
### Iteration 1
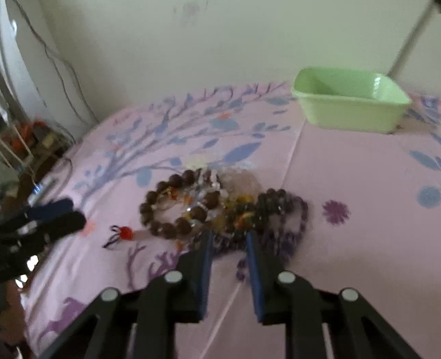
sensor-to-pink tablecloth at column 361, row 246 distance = 13.4 cm.

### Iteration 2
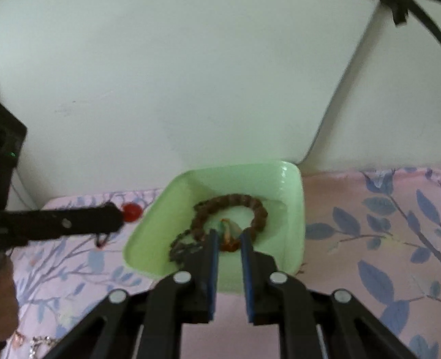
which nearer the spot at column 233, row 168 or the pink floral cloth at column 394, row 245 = The pink floral cloth at column 394, row 245.
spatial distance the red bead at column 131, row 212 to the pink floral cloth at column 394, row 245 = 25.0 cm.
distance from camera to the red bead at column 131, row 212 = 13.6 cm.

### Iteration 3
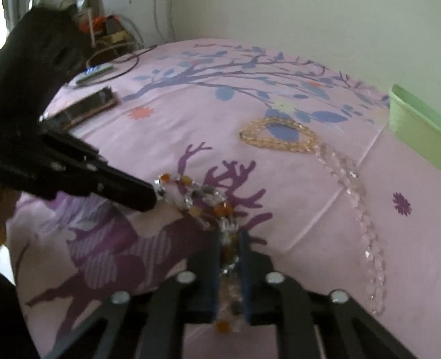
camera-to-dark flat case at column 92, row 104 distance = 25.8 cm.
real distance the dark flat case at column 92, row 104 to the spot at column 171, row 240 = 25.7 cm.
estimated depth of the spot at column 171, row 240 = 12.9 cm.

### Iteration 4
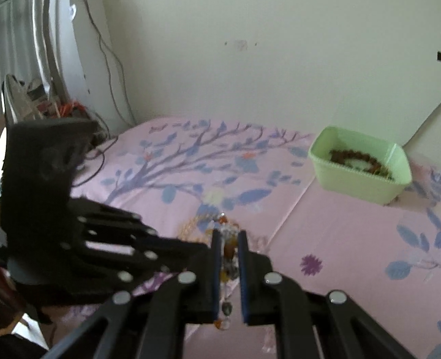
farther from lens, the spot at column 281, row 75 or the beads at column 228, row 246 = The spot at column 281, row 75.
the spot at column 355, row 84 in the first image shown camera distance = 30.6 cm.
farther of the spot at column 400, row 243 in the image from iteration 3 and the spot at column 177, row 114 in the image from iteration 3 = The spot at column 177, row 114 in the image from iteration 3.

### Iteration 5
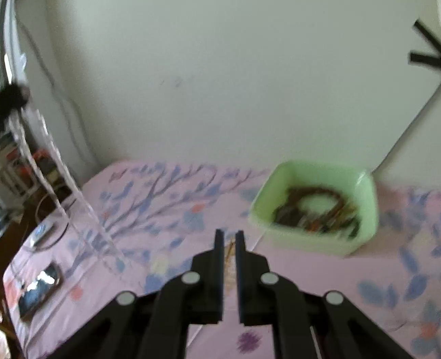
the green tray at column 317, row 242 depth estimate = 23.0 cm.
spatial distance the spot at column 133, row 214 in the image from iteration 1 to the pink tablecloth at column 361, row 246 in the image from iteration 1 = 24.2 cm.
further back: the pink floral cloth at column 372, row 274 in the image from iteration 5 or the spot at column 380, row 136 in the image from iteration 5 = The spot at column 380, row 136 in the image from iteration 5.
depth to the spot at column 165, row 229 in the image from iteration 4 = 28.4 cm.
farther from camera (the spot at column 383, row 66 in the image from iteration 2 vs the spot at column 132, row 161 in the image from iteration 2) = The spot at column 132, row 161 in the image from iteration 2.
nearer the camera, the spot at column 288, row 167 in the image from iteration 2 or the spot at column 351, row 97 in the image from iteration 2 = The spot at column 351, row 97 in the image from iteration 2.
